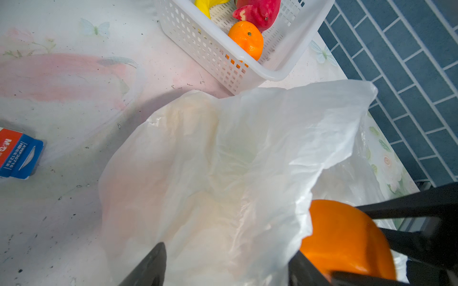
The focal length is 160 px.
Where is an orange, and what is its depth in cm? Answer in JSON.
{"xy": [245, 35], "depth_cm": 28.7}
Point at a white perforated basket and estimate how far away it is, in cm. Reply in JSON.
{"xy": [217, 53], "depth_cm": 24.5}
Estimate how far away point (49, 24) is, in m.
0.24
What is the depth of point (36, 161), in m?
0.19
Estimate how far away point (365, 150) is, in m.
0.41
